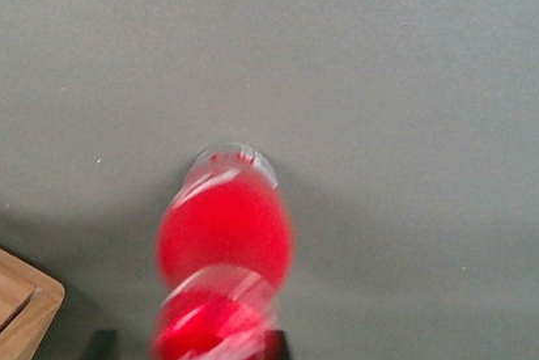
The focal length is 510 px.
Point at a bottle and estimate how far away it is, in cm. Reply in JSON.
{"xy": [224, 261], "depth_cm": 16.0}
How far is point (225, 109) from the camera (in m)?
0.289
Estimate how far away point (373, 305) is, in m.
0.316
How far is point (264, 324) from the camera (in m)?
0.129
